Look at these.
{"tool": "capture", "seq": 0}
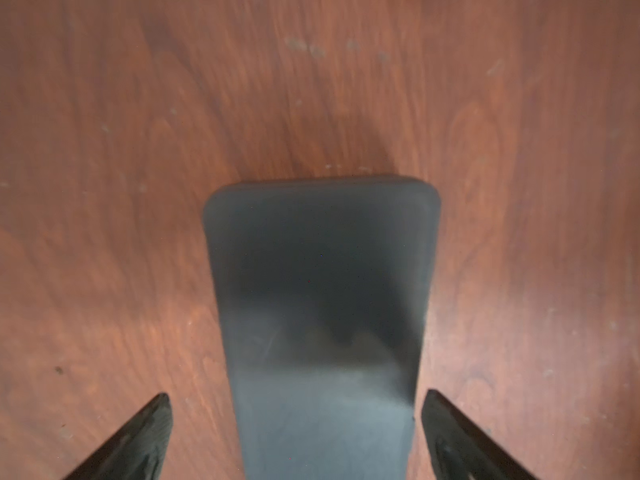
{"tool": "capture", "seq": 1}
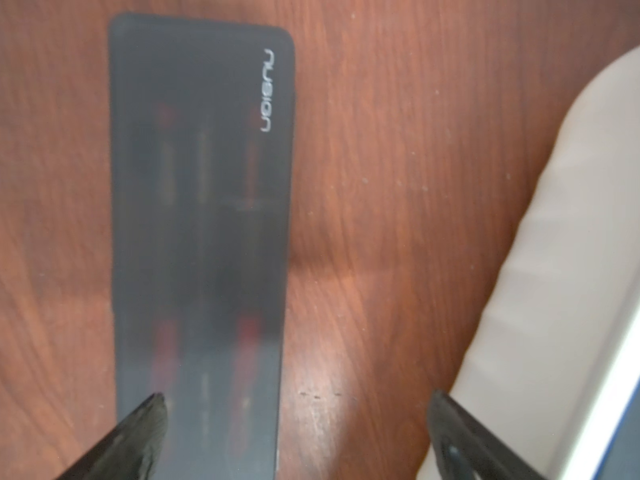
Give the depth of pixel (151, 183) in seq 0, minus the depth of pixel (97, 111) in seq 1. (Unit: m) -0.022 metres.
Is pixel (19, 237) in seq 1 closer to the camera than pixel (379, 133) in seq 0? No.
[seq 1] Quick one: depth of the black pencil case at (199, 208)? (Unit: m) About 0.105 metres.
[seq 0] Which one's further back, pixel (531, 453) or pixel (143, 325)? Pixel (531, 453).
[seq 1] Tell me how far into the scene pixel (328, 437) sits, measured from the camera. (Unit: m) About 0.147 metres.
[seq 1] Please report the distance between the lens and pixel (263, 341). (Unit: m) About 0.113 metres.
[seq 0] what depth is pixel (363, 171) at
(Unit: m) About 0.099 metres.
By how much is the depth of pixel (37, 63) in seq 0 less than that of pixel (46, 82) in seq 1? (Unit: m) 0.032 metres.
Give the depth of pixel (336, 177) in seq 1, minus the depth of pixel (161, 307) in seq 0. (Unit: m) 0.021 metres.
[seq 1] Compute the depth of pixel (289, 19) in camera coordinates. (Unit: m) About 0.124 metres.
